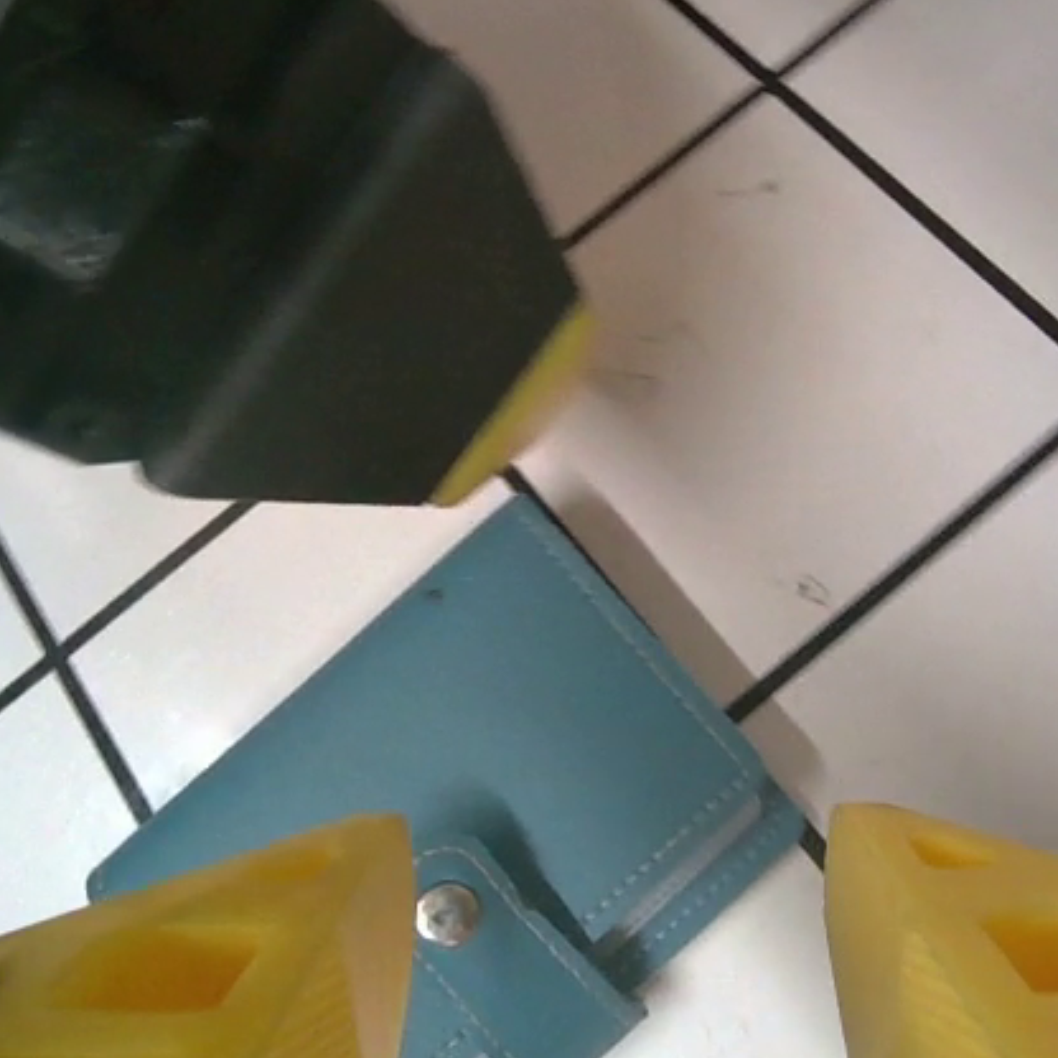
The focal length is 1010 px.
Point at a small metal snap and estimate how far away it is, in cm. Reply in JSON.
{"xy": [451, 909], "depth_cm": 16.2}
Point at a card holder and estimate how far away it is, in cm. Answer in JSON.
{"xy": [586, 807], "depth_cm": 16.7}
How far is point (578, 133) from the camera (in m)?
0.229
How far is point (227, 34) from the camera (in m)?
0.097
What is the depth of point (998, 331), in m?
0.197
